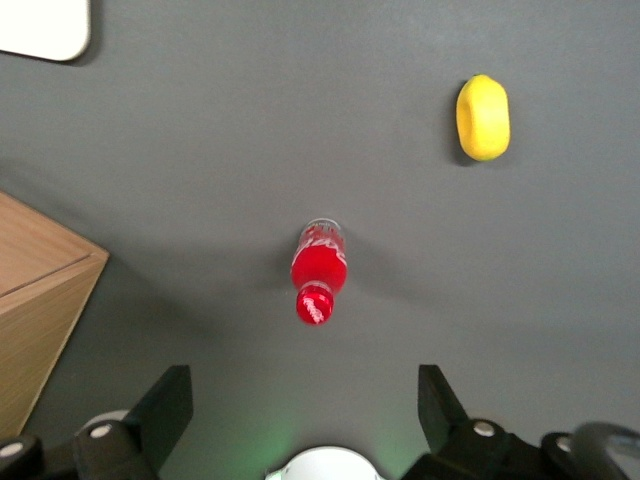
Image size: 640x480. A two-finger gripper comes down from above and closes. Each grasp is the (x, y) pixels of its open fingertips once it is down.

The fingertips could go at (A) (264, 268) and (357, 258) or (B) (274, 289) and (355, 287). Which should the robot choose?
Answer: B

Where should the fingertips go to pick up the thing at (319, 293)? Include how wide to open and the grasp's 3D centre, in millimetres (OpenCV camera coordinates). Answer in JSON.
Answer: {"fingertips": [[284, 285], [346, 289]], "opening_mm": 51, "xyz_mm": [-8, 39, 319]}

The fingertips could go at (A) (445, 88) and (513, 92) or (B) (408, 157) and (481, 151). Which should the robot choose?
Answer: A

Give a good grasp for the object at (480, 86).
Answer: [[439, 125], [517, 118]]

